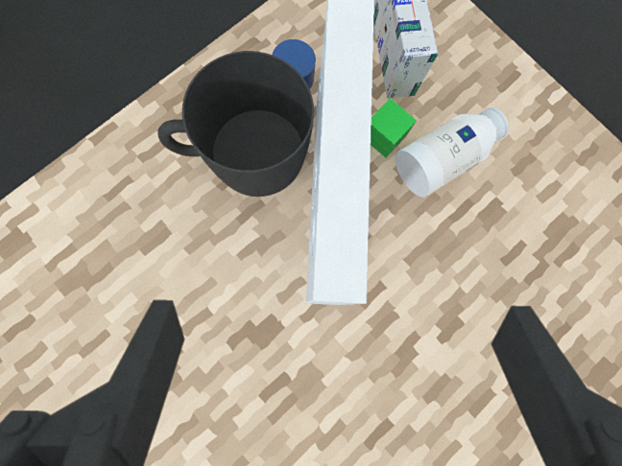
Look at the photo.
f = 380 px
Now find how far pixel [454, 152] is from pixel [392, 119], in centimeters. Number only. 6
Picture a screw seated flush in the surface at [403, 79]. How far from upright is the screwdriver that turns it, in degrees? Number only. 90
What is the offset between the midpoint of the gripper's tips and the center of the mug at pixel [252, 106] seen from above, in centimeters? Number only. 15
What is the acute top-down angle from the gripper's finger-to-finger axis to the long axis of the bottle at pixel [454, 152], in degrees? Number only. 33
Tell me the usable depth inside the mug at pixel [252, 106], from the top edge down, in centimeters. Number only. 7
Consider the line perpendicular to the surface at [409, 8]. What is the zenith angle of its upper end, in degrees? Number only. 0
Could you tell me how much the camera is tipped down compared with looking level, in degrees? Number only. 79
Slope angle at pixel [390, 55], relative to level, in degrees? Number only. 90
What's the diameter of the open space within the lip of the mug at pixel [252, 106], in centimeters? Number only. 9
